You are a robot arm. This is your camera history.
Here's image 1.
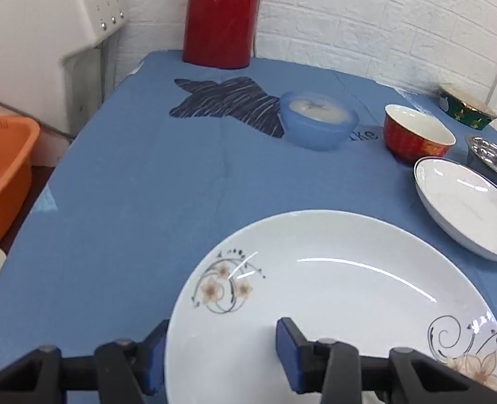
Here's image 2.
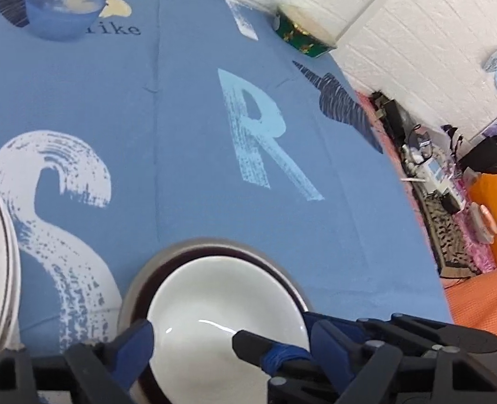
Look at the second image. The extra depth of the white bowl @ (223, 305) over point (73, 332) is 3.9 cm.
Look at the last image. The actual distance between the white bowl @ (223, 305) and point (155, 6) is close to 50.2 cm.
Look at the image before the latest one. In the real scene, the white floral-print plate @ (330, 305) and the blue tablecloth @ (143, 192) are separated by 20.3 cm, point to point.
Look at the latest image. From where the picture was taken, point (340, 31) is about 84.9 cm away.
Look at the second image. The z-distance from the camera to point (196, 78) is 43.2 cm.
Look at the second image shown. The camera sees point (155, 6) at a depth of 50.5 cm.
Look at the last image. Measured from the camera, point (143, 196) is 28.4 cm away.
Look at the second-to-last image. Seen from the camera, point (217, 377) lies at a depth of 13.6 cm.
